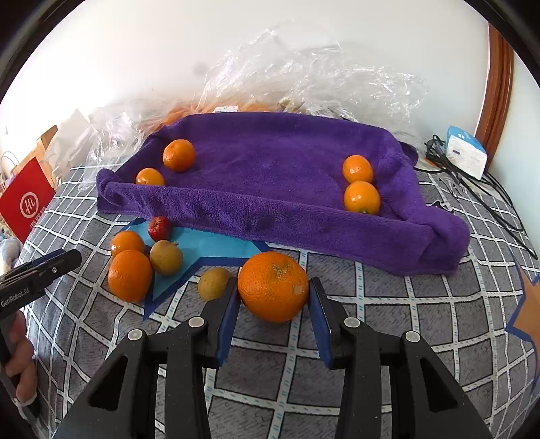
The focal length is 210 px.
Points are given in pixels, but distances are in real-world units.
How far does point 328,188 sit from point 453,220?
123mm

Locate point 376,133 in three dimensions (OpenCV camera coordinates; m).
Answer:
(0.147, -0.138, 0.249)

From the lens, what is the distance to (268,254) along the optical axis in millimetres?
115

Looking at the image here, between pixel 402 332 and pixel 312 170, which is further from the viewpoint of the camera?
pixel 312 170

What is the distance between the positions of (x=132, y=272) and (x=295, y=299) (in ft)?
0.35

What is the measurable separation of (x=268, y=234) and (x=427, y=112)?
48.5 centimetres

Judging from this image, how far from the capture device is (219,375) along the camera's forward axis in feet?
0.32

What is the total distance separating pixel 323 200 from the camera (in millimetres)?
189

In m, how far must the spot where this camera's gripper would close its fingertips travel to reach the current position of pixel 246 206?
0.06

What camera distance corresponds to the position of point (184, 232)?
0.570 ft

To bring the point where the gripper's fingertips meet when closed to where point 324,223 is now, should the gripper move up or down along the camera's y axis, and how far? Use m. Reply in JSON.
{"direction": "up", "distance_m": 0.041}

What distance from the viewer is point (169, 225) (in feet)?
0.54

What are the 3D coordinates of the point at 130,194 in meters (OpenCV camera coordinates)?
(-0.145, -0.037, 0.171)

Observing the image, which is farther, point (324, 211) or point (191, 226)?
point (191, 226)

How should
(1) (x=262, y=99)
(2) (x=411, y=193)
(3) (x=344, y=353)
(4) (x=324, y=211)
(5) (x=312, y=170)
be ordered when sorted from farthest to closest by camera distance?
(1) (x=262, y=99) > (5) (x=312, y=170) > (2) (x=411, y=193) > (4) (x=324, y=211) > (3) (x=344, y=353)

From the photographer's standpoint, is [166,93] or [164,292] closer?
[164,292]

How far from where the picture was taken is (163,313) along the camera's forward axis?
0.12 metres

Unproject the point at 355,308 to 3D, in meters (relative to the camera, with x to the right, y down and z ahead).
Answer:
(0.054, 0.052, 0.124)

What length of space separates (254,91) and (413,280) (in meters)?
0.40

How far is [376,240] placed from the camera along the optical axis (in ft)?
0.44

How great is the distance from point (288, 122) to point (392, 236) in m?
0.23

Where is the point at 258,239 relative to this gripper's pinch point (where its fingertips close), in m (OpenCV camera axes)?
(-0.013, -0.029, 0.034)

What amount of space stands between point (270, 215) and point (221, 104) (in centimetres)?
31.5

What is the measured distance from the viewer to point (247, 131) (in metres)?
0.29

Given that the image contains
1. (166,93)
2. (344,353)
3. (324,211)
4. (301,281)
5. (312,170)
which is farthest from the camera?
(166,93)

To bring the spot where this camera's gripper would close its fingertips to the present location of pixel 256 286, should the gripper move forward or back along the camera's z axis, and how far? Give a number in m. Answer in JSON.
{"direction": "back", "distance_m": 0.029}

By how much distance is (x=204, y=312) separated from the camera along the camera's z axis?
0.08 m
